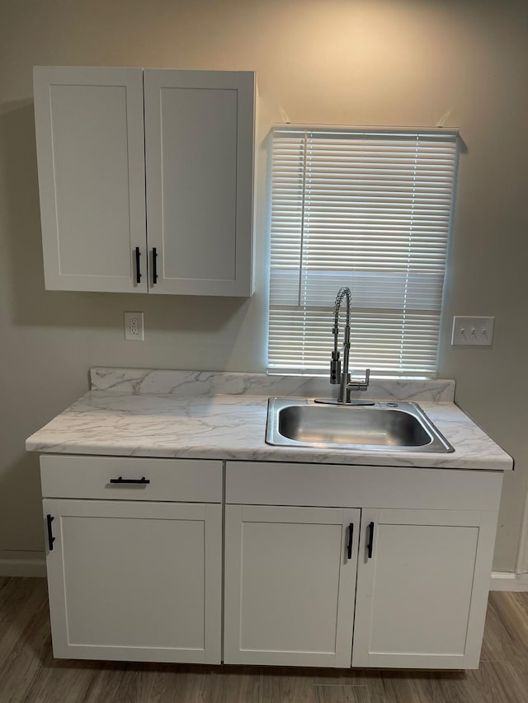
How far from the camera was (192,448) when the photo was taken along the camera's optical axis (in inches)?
65.7

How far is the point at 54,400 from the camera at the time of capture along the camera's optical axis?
2.28m

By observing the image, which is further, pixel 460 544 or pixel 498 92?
pixel 498 92

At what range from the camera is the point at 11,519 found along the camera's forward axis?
238 cm

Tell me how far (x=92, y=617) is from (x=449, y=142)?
7.20ft

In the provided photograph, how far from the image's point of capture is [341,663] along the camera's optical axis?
5.96 feet

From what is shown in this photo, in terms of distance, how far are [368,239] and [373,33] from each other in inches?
30.0

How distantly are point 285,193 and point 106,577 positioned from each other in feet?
5.15

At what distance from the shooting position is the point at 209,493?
170 cm

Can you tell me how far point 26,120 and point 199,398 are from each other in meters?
1.29

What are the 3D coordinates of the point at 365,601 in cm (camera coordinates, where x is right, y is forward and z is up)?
(34, 176, -84)

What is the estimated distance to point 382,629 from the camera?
5.88 ft

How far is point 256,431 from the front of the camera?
1816 millimetres

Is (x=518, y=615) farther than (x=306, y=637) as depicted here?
Yes

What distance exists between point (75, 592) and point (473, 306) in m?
1.86

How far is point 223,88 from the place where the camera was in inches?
68.7

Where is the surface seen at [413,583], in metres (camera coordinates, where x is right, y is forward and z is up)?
(0.50, 1.75, -0.77)

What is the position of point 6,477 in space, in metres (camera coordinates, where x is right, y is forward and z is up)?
(-1.15, 2.35, -0.56)

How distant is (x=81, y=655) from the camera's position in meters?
1.84

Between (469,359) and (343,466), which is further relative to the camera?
(469,359)

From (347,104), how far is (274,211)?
1.61 ft
